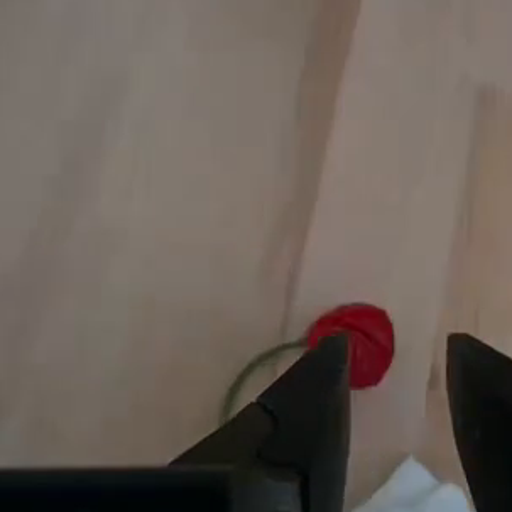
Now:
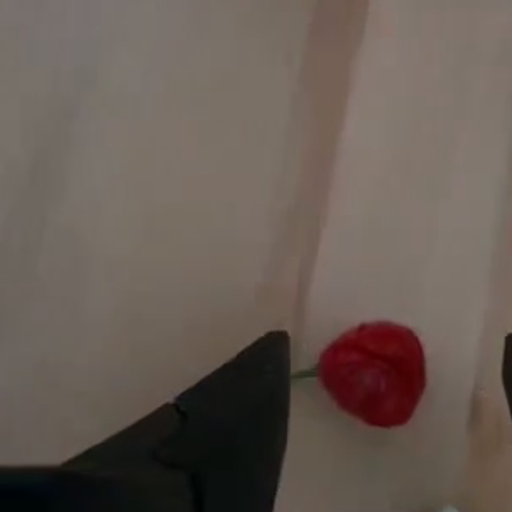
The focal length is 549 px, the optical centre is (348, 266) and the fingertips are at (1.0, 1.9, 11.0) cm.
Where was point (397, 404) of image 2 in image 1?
[371, 370]
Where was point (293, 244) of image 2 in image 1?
[286, 239]
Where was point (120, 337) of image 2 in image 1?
[138, 317]
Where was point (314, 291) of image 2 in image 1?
[303, 278]
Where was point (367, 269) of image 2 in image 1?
[347, 261]
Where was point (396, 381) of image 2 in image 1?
[370, 351]
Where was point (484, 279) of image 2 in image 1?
[443, 271]
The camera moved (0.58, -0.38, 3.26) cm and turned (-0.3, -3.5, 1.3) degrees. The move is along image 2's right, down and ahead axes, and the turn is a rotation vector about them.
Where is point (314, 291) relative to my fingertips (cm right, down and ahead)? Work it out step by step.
In image 1: (303, 278)
Lens distortion: small
Without the rotation = (303, 278) rotated by (0.3, 3.5, -1.3) degrees = (337, 276)
Shift in x = 337 - 314 = 23 px
Pixels from centre = 337 - 348 = -11 px
Depth = (focal length * move right - pixels from centre * move ahead) / shift = (549 * 0.58 - (-11) * 3.26) / 23 = (318.42 - (-35.86)) / 23 = 354.28 / 23 = 15.4 cm
Right of the camera = (x - centre x) * depth / focal length = (314 - 348) * 15.4 / 549 = -1.0 cm
Down from the camera = (y - centre y) * depth / focal length = (291 - 266) * 15.4 / 549 = 0.7 cm
Offset = (right, down, depth) - fingertips = (-1.0, 0.7, 15.4) - (1.0, 1.9, 11.0) = (-2.0, -1.2, 4.4) cm
Would closing now pinch that exact spot? no
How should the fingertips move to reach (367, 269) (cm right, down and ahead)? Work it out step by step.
In image 1: (347, 261)
Lens distortion: small, but the point shifts too little to triangulate reliably
Estimated depth ≈ 15.0 cm
Right of the camera = (x - centre x) * depth / focal length = (367 - 348) * 15.0 / 549 = 0.5 cm
Down from the camera = (y - centre y) * depth / focal length = (269 - 266) * 15.0 / 549 = 0.1 cm
Offset = (right, down, depth) - fingertips = (0.5, 0.1, 15.0) - (1.0, 1.9, 11.0) = (-0.5, -1.8, 4.0) cm
Would closing now pinch that exact spot? no
